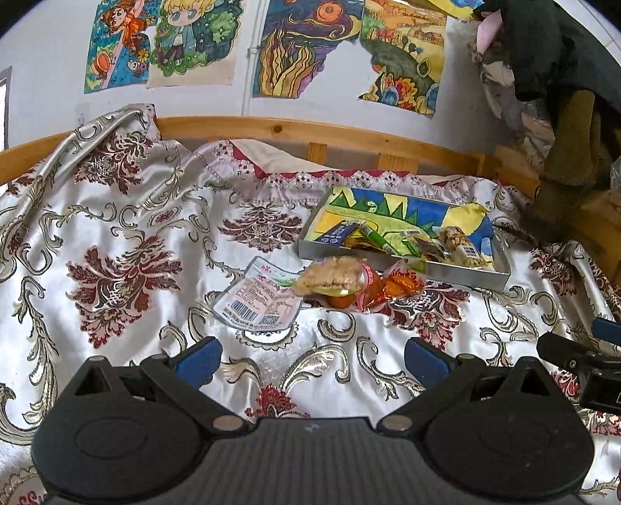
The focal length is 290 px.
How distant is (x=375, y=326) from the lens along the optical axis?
1.033 ft

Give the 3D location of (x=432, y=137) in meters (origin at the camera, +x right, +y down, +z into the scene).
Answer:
(0.354, -0.395, 0.740)

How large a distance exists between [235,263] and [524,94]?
638mm

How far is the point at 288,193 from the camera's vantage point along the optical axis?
64.0 cm

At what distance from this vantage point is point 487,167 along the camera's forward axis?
2.315 ft

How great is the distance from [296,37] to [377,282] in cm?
67.5

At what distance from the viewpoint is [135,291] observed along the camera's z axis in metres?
0.27

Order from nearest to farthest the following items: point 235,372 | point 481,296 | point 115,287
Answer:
point 235,372, point 115,287, point 481,296

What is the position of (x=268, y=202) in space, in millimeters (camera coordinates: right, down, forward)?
(-102, -153, 631)

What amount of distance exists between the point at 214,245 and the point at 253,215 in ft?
0.48

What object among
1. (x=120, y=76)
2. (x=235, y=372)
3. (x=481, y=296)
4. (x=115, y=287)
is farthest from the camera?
(x=120, y=76)

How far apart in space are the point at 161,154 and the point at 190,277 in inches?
12.56

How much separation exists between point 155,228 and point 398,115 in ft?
2.26

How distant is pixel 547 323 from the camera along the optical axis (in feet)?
1.11

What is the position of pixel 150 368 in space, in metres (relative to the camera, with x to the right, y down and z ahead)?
(-0.053, 0.032, 0.079)

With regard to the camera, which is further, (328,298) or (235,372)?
(328,298)

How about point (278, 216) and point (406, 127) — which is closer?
point (278, 216)

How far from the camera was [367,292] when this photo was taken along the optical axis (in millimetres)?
347

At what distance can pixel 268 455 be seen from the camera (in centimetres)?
4.9

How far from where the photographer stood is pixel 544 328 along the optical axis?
1.100 feet

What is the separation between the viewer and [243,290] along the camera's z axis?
0.34 m

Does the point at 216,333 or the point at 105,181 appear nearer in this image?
the point at 216,333

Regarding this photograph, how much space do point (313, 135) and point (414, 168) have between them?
288mm
